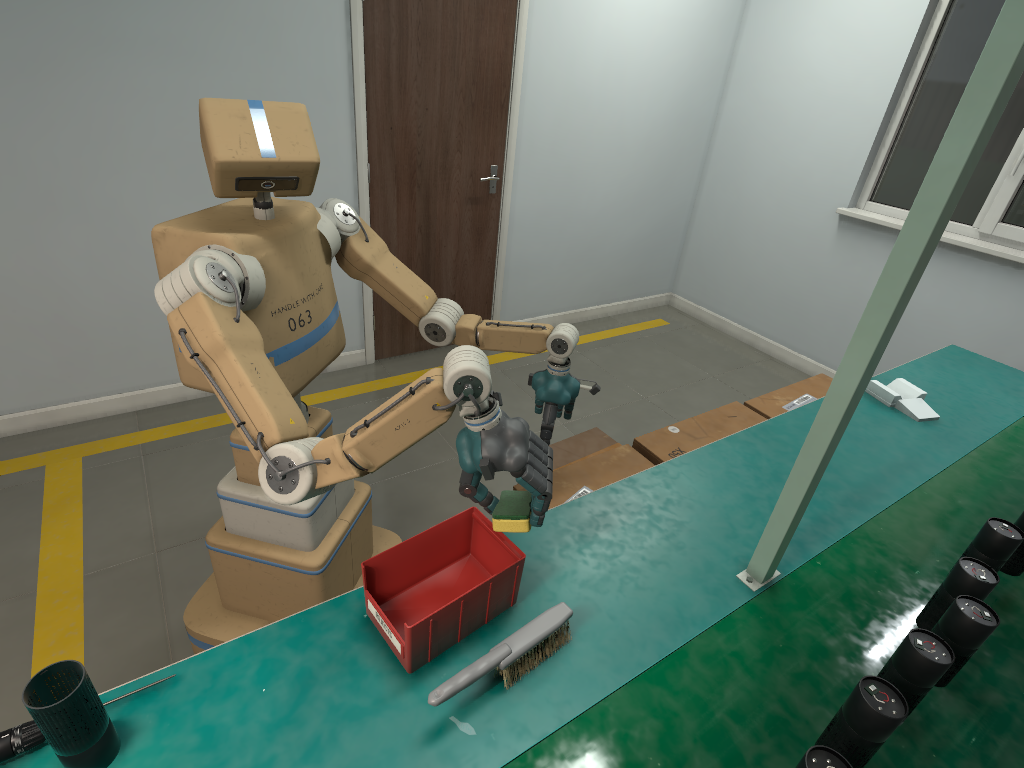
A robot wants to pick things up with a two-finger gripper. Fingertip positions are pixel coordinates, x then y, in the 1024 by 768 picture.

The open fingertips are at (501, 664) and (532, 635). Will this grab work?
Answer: No

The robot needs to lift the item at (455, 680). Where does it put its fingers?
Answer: [[512, 630], [517, 675]]

